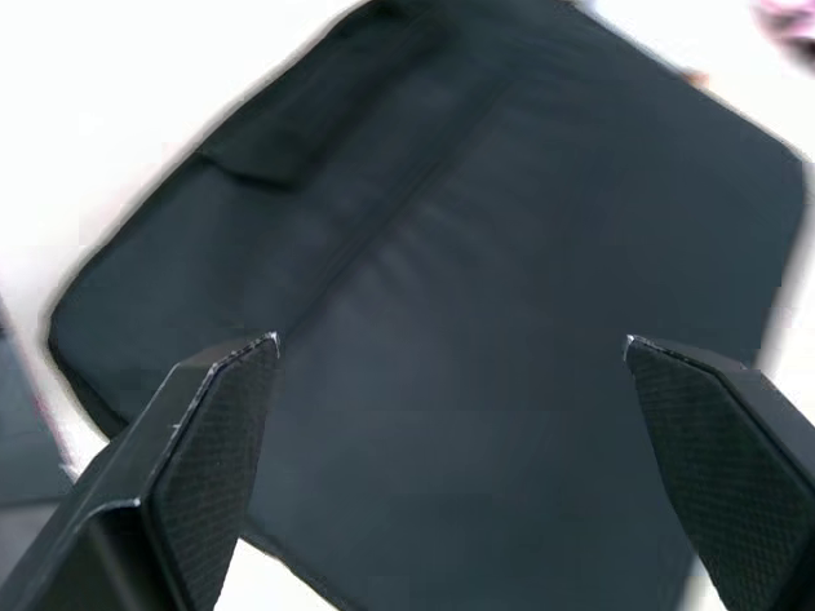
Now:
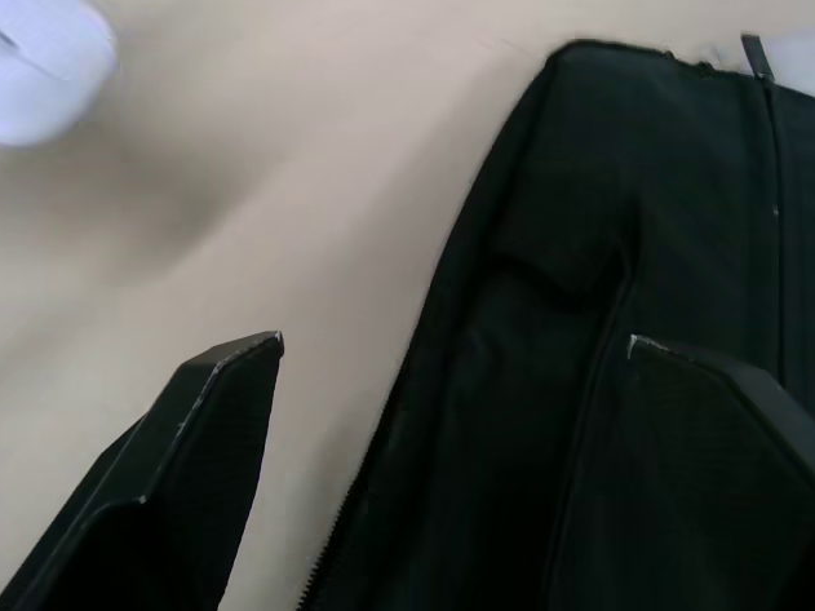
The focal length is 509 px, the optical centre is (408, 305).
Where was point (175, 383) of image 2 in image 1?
on the gripper
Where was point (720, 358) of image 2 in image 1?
on the gripper
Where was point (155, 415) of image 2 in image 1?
on the gripper
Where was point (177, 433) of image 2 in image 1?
on the gripper
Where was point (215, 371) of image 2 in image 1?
on the gripper
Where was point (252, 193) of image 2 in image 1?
out of view
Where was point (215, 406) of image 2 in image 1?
on the gripper
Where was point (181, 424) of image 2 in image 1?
on the gripper
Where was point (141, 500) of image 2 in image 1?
on the gripper
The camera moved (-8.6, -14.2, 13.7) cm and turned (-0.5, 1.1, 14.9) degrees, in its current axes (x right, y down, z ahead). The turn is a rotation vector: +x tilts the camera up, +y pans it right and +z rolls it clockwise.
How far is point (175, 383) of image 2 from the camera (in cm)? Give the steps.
In image 1: it moves with the camera, so can't triangulate
Estimated depth ≈ 7.0 cm
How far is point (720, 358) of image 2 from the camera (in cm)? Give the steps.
In image 1: it moves with the camera, so can't triangulate
Estimated depth ≈ 7.9 cm
